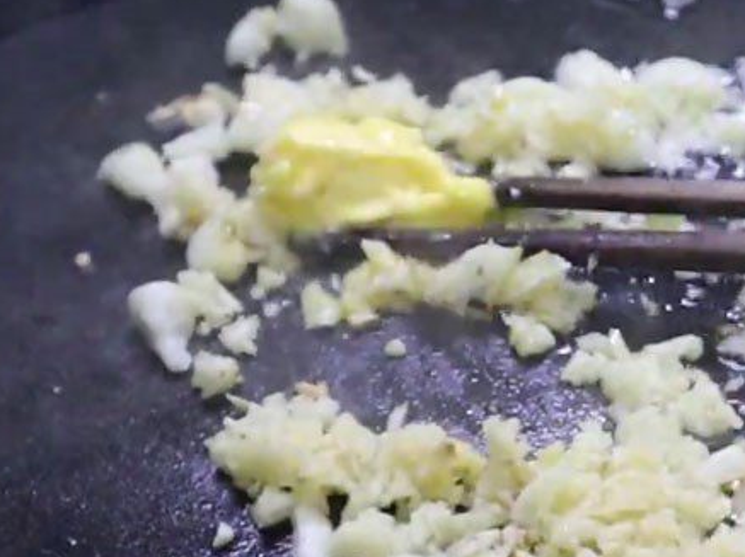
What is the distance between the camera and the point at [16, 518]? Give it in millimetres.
Roughly 335 millimetres.
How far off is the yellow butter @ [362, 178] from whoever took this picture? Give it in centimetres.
36.4 centimetres.
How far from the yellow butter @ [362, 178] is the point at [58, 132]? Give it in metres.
Around 0.055 metres.
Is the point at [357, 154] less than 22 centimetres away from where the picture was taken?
Nope.
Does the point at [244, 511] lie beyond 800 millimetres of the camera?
Nope.
